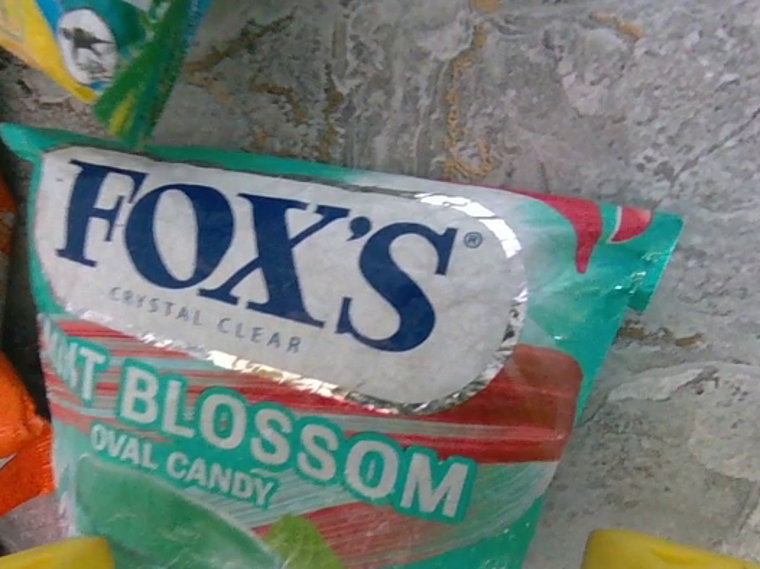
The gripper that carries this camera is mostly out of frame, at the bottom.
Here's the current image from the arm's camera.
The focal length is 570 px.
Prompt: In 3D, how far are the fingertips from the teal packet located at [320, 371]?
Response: 33 millimeters.

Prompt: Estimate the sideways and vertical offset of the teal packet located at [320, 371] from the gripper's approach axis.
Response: Left by 5 millimeters, up by 31 millimeters.

